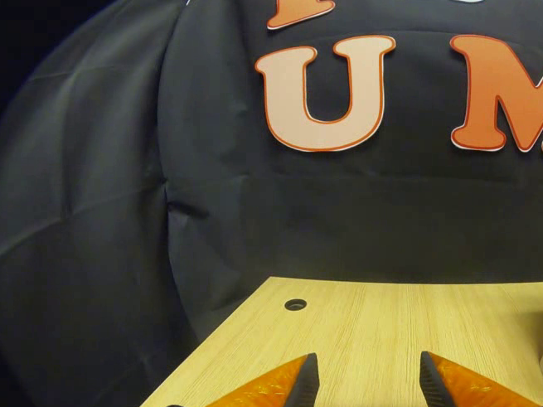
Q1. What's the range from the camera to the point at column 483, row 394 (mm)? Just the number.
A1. 54

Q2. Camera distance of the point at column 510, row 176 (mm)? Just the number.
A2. 379

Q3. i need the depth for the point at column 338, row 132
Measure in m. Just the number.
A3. 0.529

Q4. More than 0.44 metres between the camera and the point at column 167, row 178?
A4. Yes

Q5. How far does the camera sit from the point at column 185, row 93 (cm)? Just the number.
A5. 56.6

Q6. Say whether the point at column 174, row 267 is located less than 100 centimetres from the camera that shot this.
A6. Yes

